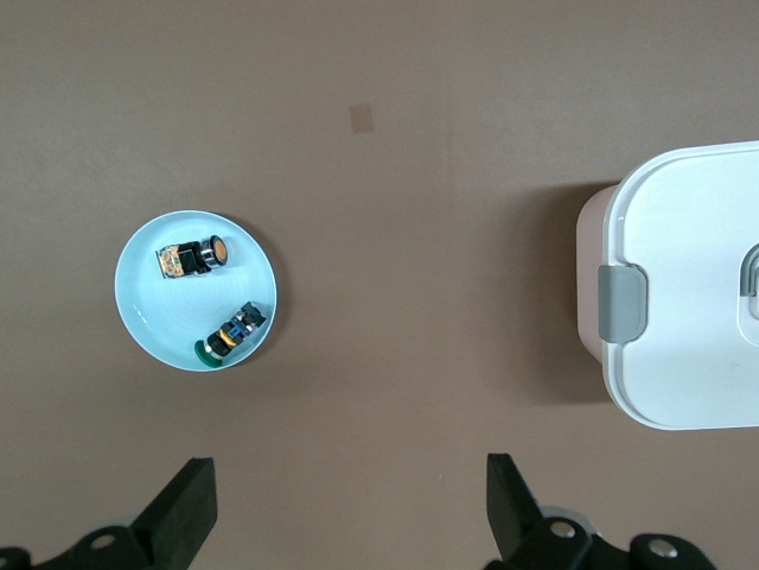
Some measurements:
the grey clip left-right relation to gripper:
right
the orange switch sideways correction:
19.7 cm left
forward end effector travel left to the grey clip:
21.2 cm
